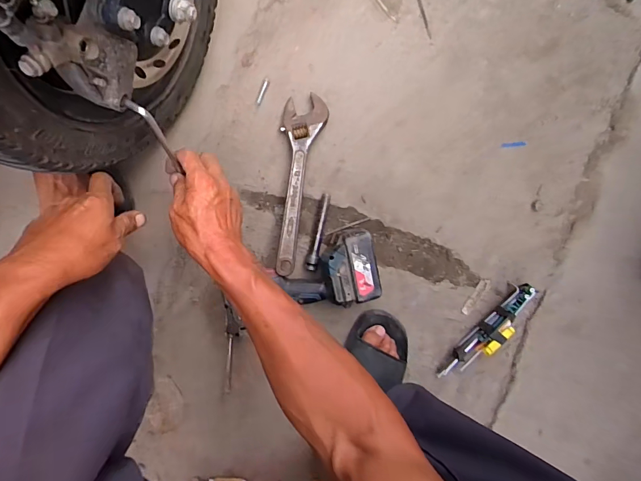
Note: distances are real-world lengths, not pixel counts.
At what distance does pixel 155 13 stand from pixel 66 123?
0.457 feet

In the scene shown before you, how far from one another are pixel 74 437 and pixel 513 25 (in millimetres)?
804

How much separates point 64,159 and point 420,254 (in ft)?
1.776

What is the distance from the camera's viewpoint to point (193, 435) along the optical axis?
2.211 ft

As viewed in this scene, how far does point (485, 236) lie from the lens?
0.699 metres

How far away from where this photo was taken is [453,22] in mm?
641

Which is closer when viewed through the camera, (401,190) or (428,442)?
(428,442)

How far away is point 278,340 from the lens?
1.279 ft

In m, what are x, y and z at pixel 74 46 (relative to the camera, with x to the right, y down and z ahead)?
(-0.195, -0.154, 0.309)

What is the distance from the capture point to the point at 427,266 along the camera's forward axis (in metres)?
0.697

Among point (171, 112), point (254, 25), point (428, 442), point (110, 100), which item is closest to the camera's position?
point (110, 100)

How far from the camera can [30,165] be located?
380 mm

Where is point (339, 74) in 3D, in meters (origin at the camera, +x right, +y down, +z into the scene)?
(0.031, -0.273, 0.637)

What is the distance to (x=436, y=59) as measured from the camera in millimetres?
645

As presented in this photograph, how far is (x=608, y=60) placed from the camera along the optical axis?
65.7 cm

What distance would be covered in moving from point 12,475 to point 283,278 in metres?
0.391

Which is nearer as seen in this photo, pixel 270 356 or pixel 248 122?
pixel 270 356

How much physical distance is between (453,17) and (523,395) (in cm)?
66.6

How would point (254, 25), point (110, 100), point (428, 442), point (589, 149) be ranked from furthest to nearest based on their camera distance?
point (589, 149) > point (254, 25) > point (428, 442) > point (110, 100)

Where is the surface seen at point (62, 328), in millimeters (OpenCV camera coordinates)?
(-252, 86, 380)

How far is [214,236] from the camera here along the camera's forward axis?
0.435 m

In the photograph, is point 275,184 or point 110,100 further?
point 275,184

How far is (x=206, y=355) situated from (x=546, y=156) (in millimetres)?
678
